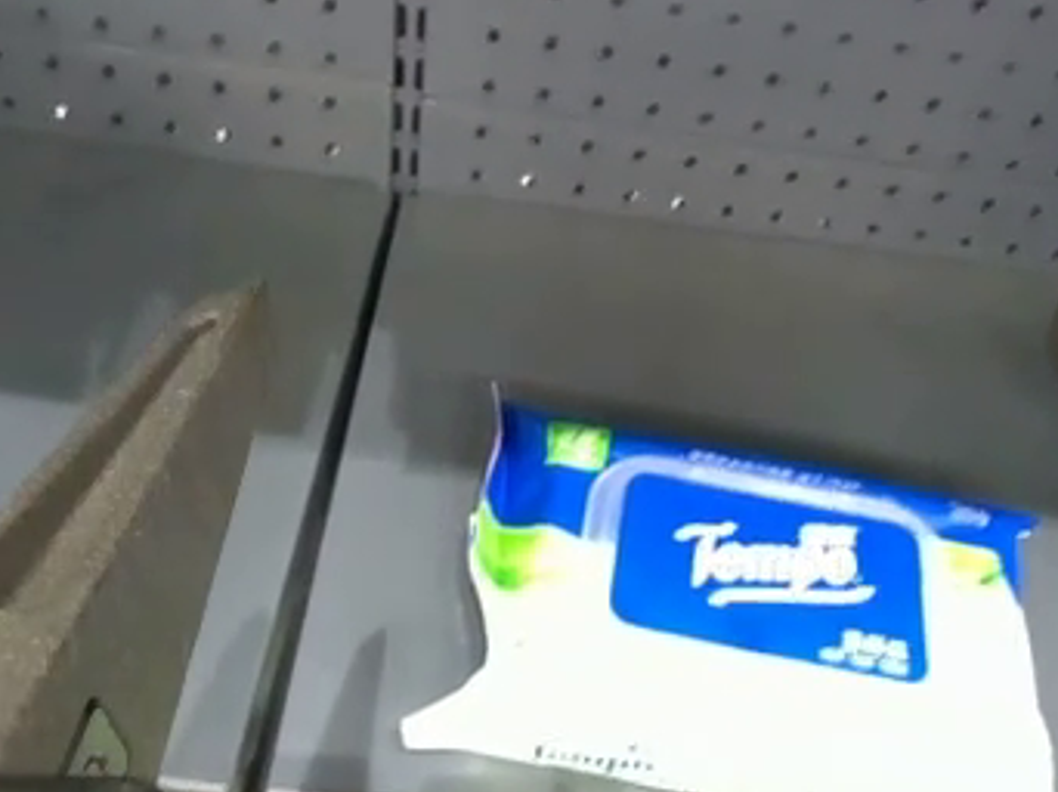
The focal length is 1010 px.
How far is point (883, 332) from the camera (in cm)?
47.5
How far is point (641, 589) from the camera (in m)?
0.298
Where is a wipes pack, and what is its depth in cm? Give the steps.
Pixel: (753, 617)
Opposite edges: (470, 577), (1034, 690)
Apparent size = sqrt((1034 - 470)**2 + (690 - 577)**2) = 575 px
True size ~ 17.7 cm
Depth = focal length * true size / apparent size = 1010 * 17.7 / 575 = 31.1 cm
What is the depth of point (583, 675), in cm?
28.3
